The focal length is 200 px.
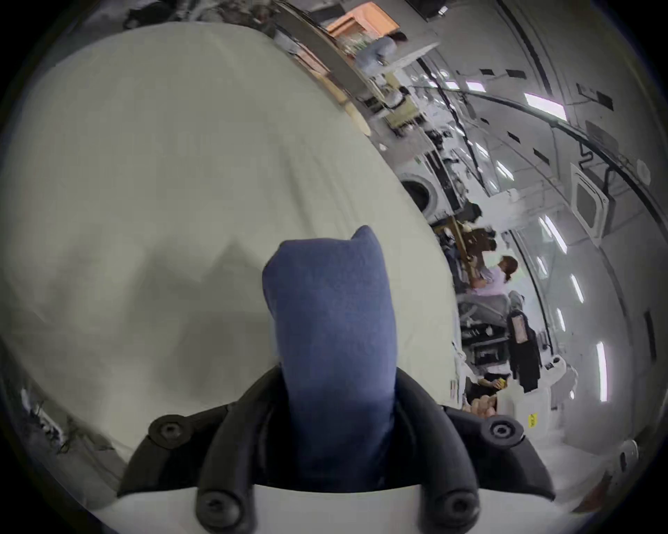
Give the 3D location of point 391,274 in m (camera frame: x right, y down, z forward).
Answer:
(0.145, 0.018, 0.488)

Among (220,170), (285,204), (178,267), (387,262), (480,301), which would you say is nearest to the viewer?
(178,267)

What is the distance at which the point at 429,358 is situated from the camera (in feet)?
1.84

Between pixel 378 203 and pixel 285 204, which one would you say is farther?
pixel 378 203

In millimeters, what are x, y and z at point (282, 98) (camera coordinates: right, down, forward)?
(-125, -408, 353)

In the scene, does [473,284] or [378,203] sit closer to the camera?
[378,203]

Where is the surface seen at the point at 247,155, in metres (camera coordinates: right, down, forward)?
(-0.125, -0.163, 0.241)

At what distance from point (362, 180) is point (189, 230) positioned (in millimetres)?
492

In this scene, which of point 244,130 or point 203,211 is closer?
point 203,211

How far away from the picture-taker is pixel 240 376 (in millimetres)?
162

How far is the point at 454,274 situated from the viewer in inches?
65.28

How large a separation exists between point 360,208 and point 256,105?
329mm

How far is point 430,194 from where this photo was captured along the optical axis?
134.2 centimetres

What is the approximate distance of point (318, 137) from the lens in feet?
1.38

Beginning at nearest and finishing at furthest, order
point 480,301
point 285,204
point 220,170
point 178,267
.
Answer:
point 178,267, point 220,170, point 285,204, point 480,301

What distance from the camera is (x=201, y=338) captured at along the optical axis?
147 mm

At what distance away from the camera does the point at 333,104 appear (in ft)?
2.13

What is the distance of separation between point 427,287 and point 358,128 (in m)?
0.80

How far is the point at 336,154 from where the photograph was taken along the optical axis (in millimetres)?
464

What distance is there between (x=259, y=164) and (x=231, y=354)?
9.99 inches

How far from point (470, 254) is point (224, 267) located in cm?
198.0

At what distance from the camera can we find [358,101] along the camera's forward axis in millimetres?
4059

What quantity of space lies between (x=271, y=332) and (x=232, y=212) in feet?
0.48
